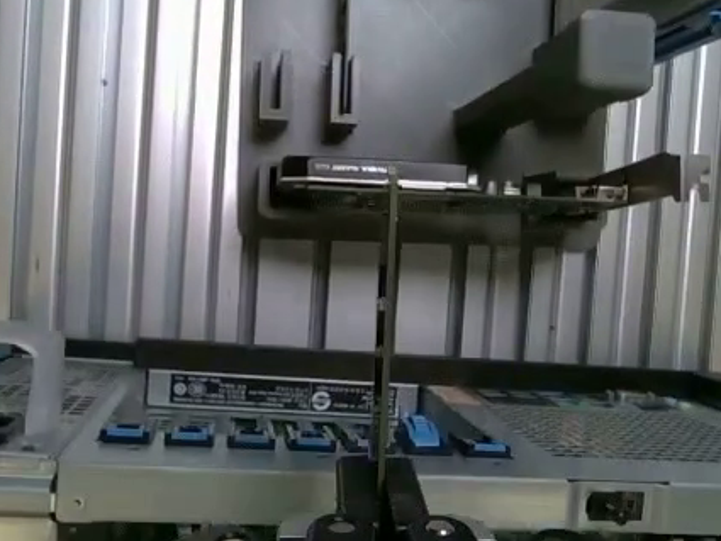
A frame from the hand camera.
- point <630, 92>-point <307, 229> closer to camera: point <630, 92>
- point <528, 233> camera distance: 0.391 meters
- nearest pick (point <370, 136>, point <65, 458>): point <65, 458>
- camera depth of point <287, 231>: 0.362 meters
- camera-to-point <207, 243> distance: 0.356 meters
